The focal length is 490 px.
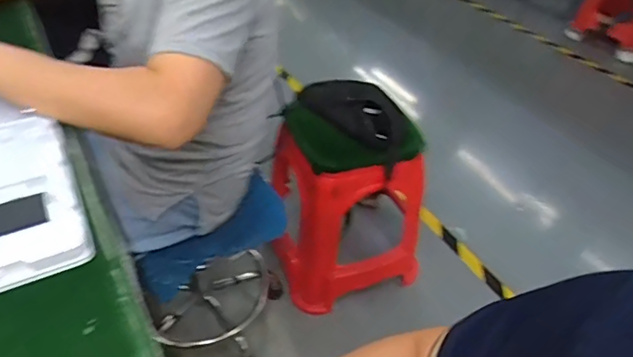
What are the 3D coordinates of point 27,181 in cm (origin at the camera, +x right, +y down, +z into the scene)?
(-26.9, 0.3, 45.7)

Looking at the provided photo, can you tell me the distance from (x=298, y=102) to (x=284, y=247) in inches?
14.45

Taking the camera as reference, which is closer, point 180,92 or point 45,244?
point 45,244

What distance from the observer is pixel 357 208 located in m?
1.383

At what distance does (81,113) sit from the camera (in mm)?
538

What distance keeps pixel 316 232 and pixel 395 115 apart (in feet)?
1.043

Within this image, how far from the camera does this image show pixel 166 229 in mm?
816

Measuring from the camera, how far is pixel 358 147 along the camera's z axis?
1006 mm

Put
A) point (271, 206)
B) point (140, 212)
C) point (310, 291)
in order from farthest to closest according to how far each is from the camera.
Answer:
point (310, 291)
point (271, 206)
point (140, 212)

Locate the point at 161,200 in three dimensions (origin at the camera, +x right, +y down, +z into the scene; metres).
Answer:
(-0.252, 0.036, 0.799)

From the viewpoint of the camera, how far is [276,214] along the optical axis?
0.961m

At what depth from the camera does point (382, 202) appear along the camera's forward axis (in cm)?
143.7

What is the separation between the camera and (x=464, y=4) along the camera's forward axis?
2.167 meters

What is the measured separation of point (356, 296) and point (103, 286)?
2.929 feet

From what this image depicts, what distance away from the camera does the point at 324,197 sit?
3.386 ft

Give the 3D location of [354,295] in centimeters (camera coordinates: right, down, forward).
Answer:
(9.4, 29.0, 122.1)

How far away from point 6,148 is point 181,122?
0.571 feet

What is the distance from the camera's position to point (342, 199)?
103.8 cm

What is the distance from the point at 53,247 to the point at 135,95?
0.674 ft

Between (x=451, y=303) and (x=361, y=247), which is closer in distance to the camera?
(x=451, y=303)

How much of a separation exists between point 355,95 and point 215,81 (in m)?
0.512

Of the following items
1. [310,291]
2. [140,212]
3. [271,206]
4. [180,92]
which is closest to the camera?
[180,92]

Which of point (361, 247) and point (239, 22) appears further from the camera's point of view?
point (361, 247)
